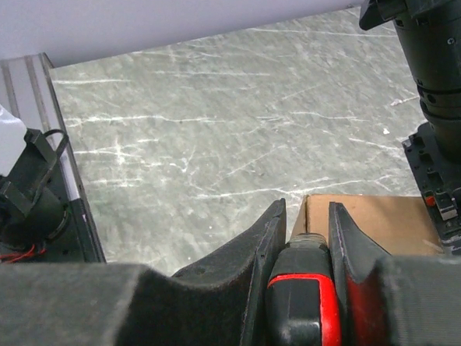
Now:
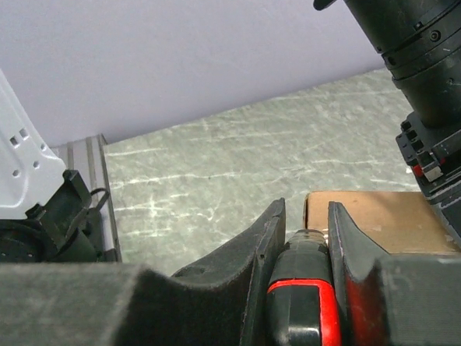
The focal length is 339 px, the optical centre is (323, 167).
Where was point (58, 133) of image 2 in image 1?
out of view
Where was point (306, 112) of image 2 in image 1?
[285, 51]
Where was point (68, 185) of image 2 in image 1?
[30, 148]
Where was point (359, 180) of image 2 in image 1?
[337, 138]
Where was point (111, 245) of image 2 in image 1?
[76, 195]
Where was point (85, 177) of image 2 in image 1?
[32, 109]
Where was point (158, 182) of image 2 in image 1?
[122, 123]
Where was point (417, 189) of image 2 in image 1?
[392, 153]
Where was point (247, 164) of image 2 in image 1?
[221, 109]
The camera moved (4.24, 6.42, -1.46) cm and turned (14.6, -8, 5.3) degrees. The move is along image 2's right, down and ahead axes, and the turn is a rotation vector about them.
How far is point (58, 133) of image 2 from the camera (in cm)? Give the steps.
Same point in image 1: out of view, so can't triangulate
Estimated depth ≈ 57.6 cm
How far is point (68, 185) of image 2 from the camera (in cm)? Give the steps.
Same point in image 1: (30, 148)
Lens distortion: small
With the camera's turn undone = (30, 148) rotated by (-14.6, 8, -5.3) degrees = (101, 256)
Shift in y = 256 - 185 = 71 px
Pixels from centre = 256 - 167 = 89 px
Depth = (focal length * move down - pixels from centre * move ahead) / shift = (339 * 6.42 - 89 * (-1.46)) / 71 = (2176.38 - (-129.94)) / 71 = 2306.32 / 71 = 32.5 cm
